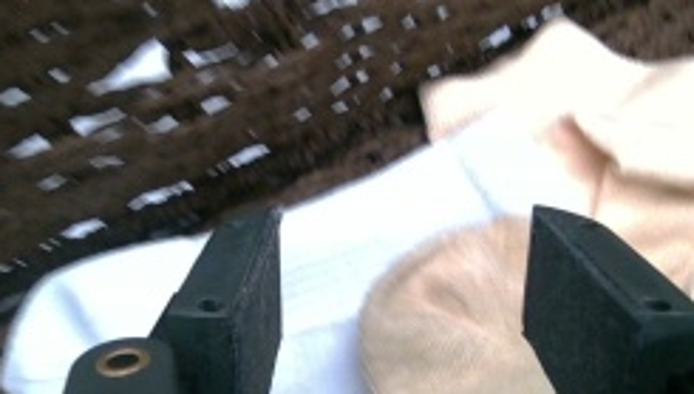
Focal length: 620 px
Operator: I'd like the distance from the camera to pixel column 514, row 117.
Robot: Its depth is about 0.181 m.
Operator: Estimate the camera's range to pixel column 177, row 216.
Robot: Depth: 0.179 m.
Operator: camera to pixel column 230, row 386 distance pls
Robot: 0.071 m or so.
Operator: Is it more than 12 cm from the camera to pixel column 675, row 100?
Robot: Yep
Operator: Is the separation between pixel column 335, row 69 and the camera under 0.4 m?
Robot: Yep
